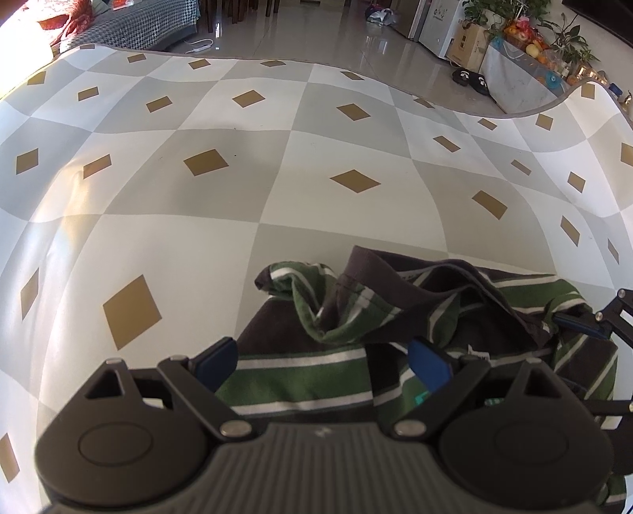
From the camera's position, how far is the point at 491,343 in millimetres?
200

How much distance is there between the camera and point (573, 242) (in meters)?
0.32

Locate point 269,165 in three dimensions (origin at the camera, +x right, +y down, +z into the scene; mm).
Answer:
(-61, -122, 318)

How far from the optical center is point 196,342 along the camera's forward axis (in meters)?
0.19

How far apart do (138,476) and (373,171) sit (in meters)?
0.36

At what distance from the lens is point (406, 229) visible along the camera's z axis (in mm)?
268

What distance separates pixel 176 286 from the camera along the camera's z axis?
204 millimetres

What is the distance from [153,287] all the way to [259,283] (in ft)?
0.28

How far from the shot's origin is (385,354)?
0.613ft

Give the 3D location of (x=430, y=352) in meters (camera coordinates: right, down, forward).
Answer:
(0.047, 0.035, 0.120)

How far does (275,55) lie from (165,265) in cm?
155.5

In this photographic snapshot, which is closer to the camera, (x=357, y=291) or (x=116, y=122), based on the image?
(x=357, y=291)

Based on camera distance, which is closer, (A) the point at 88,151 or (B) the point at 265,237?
(B) the point at 265,237

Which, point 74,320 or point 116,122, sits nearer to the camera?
point 74,320

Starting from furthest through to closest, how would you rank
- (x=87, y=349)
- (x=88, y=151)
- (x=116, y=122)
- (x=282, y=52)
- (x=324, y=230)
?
(x=282, y=52) > (x=116, y=122) > (x=88, y=151) > (x=324, y=230) > (x=87, y=349)

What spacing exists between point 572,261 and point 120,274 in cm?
52.0

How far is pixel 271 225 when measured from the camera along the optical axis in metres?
0.24

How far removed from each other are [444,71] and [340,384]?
2.25 m

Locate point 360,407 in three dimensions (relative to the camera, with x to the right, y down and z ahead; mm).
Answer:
(24, 86, 174)

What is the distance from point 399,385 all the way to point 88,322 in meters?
0.24

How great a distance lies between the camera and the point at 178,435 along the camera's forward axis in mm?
55

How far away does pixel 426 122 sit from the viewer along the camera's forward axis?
1.604 feet

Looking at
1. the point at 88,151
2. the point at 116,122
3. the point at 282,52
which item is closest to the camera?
the point at 88,151
